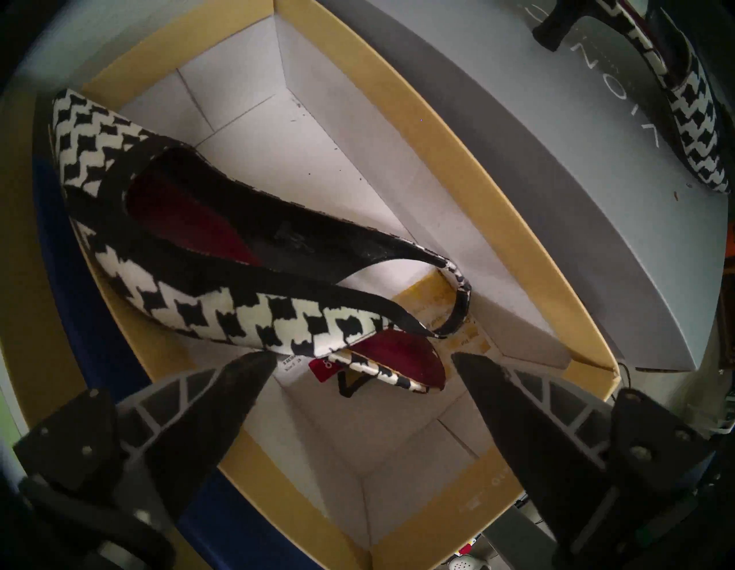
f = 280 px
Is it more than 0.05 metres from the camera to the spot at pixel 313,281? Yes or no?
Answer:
Yes.
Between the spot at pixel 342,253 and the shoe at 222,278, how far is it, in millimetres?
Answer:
77 millimetres.
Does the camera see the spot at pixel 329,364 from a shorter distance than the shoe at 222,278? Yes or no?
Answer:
No.
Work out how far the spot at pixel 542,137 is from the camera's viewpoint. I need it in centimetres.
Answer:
9.7 centimetres.
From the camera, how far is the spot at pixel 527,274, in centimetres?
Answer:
12.4 centimetres.
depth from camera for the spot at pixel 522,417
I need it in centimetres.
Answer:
7.1 centimetres.
